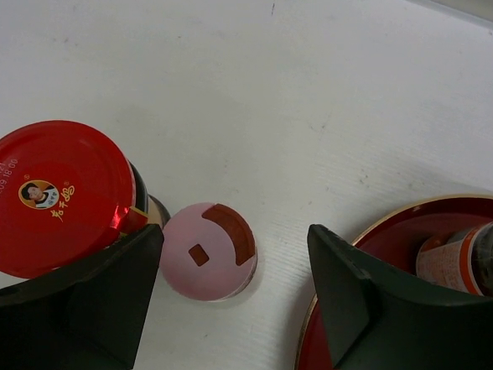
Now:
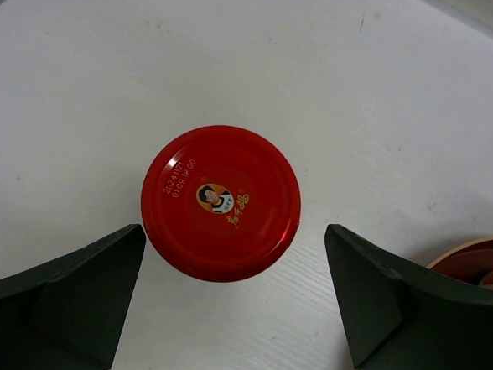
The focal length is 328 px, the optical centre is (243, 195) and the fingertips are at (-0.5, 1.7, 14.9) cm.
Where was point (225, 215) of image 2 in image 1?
[49, 209]
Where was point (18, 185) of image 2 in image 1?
out of view
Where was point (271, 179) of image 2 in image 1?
[98, 166]
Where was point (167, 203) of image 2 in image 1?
out of view
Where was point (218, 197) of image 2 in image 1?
[41, 193]
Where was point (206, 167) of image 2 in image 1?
[29, 164]
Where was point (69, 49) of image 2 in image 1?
out of view
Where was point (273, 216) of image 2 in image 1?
[100, 204]
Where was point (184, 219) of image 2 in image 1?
[5, 220]
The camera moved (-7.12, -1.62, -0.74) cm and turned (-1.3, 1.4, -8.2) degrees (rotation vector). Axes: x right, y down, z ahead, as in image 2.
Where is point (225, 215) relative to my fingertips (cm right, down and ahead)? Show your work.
In image 1: (49, 209)
Lens distortion: small
Without the rotation = (49, 209) rotated by (1.3, -1.4, 8.2) degrees = (39, 173)
Parallax in x = 39 - 225 = -186 px
Pixels from centre = 39 - 243 = -204 px
Depth = (focal length * move right - pixels from centre * move ahead) / parallax = (328 * (-7.12) - (-204) * (-0.74)) / (-186) = (-2335.36 - 150.96) / (-186) = -2486.32 / (-186) = 13.4 cm
Right of the camera = (x - centre x) * depth / focal length = (225 - 243) * 13.4 / 328 = -0.7 cm
Down from the camera = (y - centre y) * depth / focal length = (215 - 195) * 13.4 / 328 = 0.8 cm
From the fingertips = (right, down, depth) - fingertips = (-0.7, 0.8, 13.4) - (-0.5, 1.7, 14.9) = (-0.2, -0.9, -1.5) cm
Between the fingers? maybe
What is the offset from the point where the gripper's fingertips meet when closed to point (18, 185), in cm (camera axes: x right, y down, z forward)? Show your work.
In image 1: out of view, so can't triangulate
Depth by eye ~ 25.3 cm
Right of the camera ~ -17.7 cm
Down from the camera ~ -0.9 cm
From the fingertips = (right, down, depth) - fingertips = (-17.7, -0.9, 25.3) - (-0.5, 1.7, 14.9) = (-17.2, -2.6, 10.4) cm
Between the fingers? no
